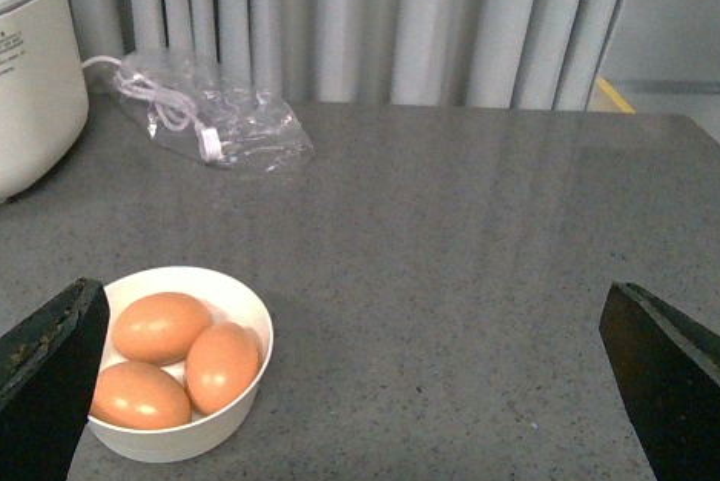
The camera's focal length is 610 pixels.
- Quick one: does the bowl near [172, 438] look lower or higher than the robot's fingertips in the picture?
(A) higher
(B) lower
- (B)
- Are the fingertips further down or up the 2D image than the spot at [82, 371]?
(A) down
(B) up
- (B)
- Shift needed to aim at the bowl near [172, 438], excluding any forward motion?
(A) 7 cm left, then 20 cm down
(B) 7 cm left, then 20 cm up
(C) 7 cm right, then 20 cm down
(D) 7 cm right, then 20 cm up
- (A)
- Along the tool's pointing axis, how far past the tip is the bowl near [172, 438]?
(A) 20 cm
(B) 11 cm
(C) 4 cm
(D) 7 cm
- (B)
